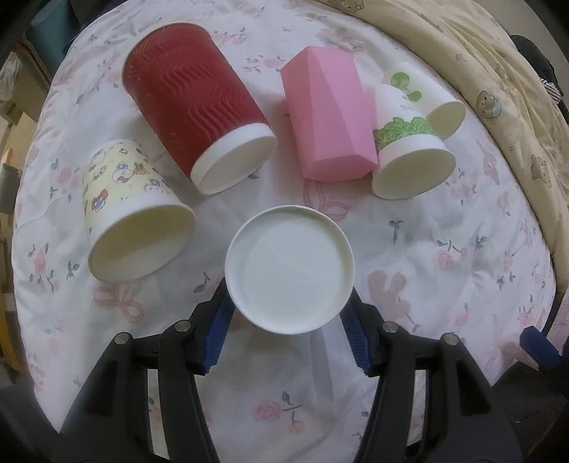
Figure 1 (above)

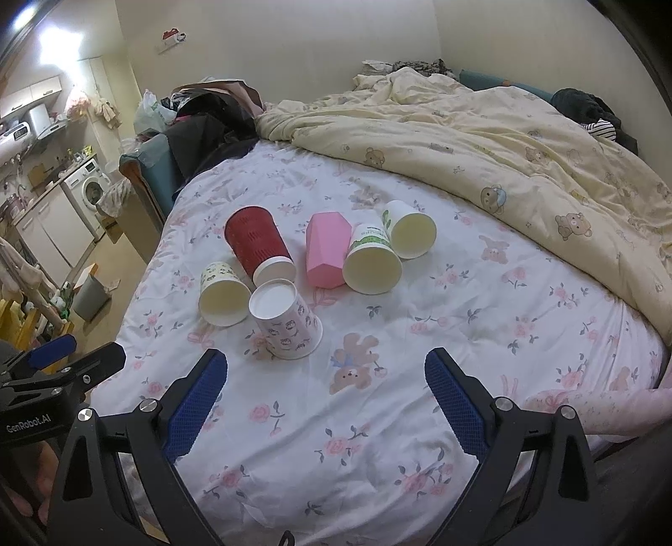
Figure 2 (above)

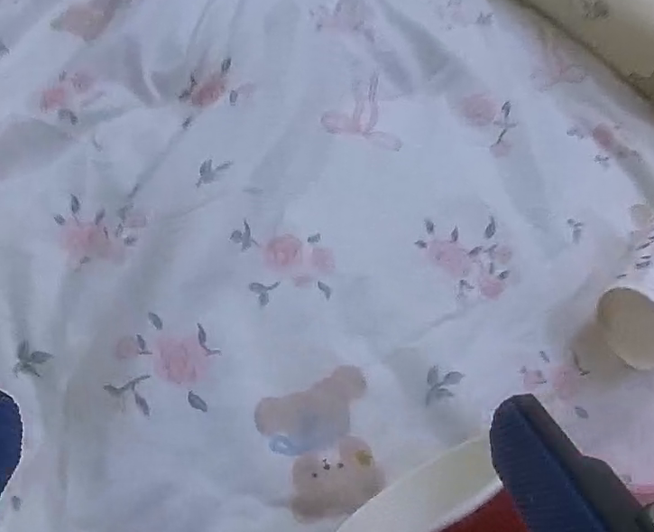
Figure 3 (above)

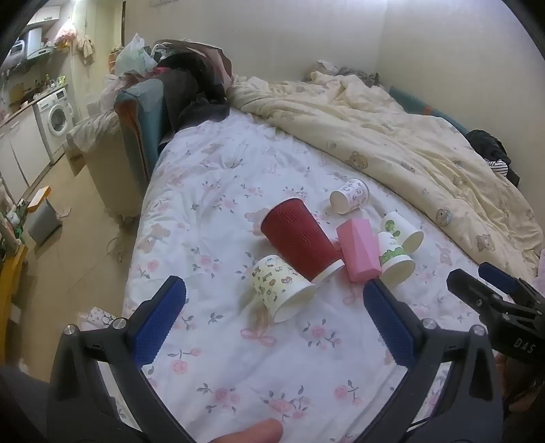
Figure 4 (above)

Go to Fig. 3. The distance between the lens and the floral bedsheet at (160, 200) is 26.4 centimetres.
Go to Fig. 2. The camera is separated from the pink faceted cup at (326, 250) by 32.7 centimetres.
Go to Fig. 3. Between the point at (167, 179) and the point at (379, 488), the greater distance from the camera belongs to the point at (167, 179).
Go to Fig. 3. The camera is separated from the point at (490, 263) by 29.1 centimetres.
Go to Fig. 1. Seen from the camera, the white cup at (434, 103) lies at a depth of 13.7 centimetres.
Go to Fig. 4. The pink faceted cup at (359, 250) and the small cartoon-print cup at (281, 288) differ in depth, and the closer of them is the small cartoon-print cup.
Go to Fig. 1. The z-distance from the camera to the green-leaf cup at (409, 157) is 12.0 centimetres.
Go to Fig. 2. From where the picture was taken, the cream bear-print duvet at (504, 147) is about 45.4 centimetres away.
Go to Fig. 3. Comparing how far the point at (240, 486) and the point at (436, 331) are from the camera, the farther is the point at (436, 331).
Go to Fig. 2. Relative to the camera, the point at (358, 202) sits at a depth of 49.3 centimetres.
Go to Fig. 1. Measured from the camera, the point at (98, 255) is 7.8 centimetres away.
